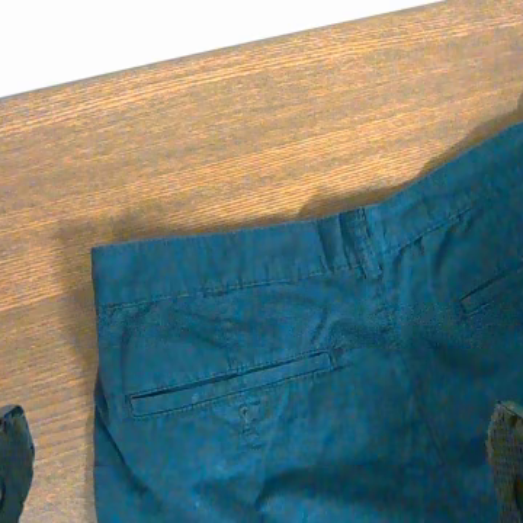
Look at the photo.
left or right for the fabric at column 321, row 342 Right.
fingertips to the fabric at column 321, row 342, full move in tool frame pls Right 4.2 cm / down 12.8 cm / forward 20.9 cm.
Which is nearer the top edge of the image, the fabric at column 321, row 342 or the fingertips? The fabric at column 321, row 342.
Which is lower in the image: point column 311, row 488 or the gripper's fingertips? Point column 311, row 488.
